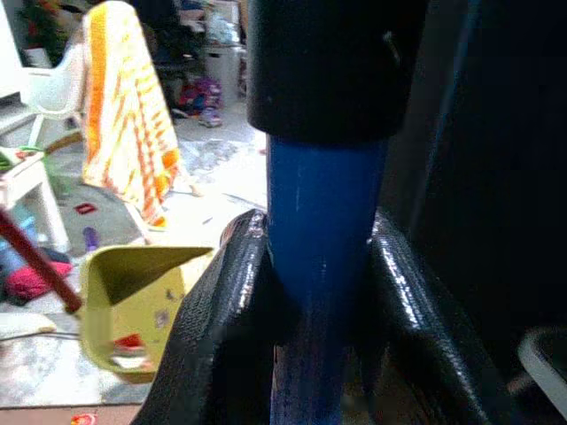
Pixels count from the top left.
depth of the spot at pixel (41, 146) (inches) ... 50.4
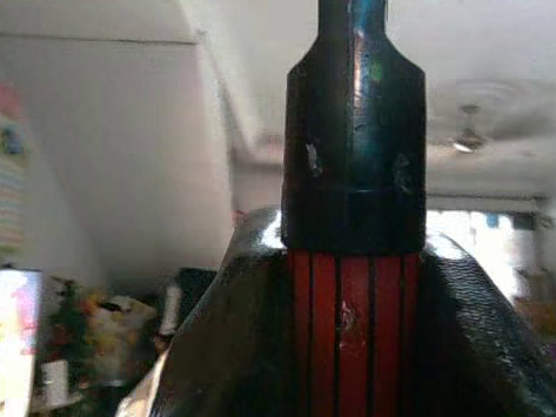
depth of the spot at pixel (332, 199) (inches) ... 2.6
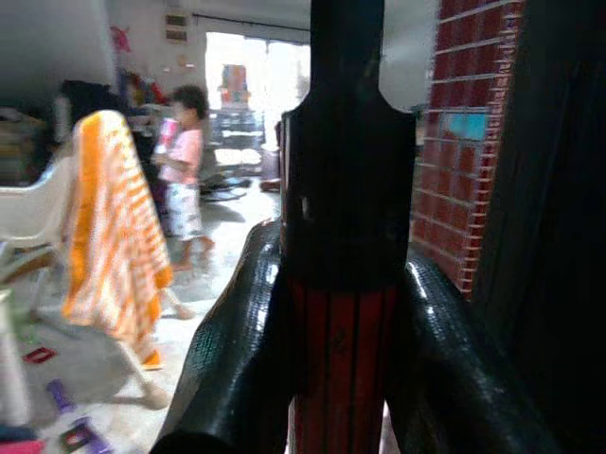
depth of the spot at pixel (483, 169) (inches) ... 23.0
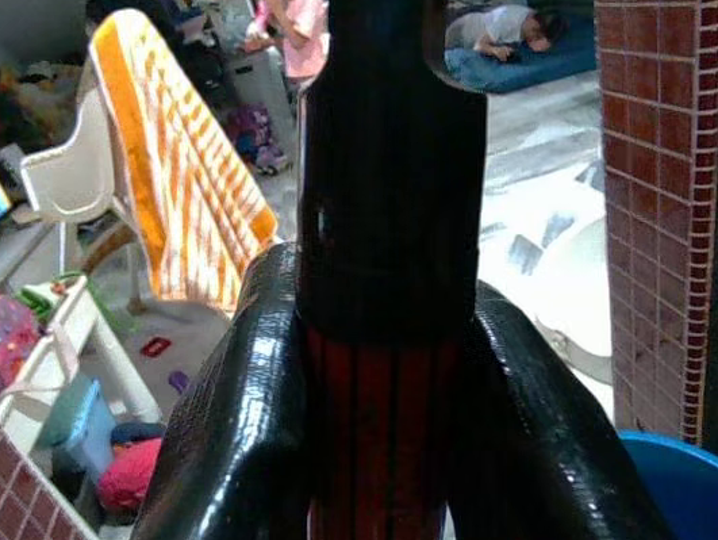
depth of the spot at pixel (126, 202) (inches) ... 43.6
